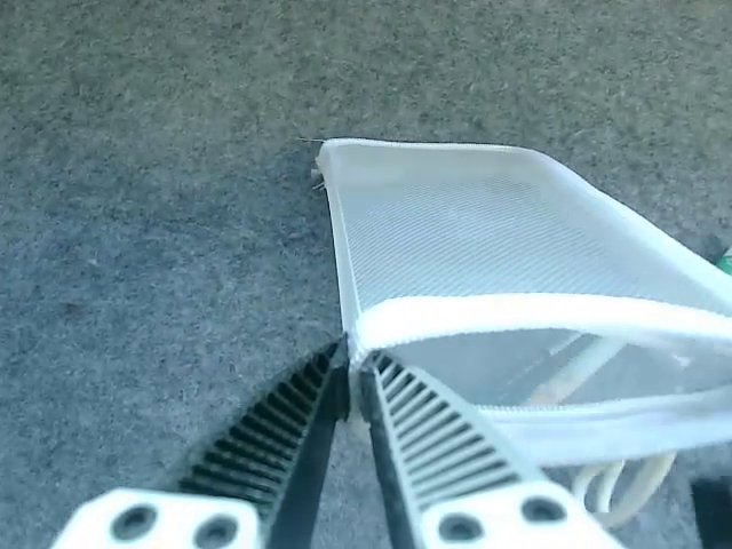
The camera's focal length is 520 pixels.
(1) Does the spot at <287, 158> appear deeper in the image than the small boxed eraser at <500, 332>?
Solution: No small boxed eraser in view.
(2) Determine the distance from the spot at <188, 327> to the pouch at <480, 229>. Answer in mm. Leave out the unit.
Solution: 172
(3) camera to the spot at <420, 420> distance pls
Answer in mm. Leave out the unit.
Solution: 97
